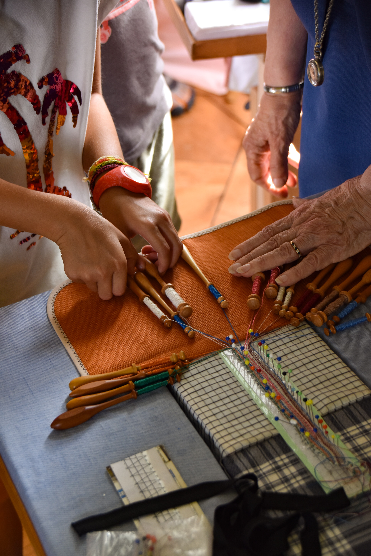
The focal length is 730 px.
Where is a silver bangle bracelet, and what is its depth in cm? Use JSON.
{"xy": [283, 88], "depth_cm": 108.9}
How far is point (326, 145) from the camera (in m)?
1.01
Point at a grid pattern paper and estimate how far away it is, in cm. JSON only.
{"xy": [149, 483], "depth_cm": 70.3}
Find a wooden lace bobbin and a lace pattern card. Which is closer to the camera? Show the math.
Wooden lace bobbin: at (110, 377), depth: about 78.4 cm
Lace pattern card: at (150, 482), depth: about 70.3 cm
Comparison: 70.3 < 78.4
Answer: lace pattern card
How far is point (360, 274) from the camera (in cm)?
88.3
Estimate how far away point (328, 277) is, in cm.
88.4
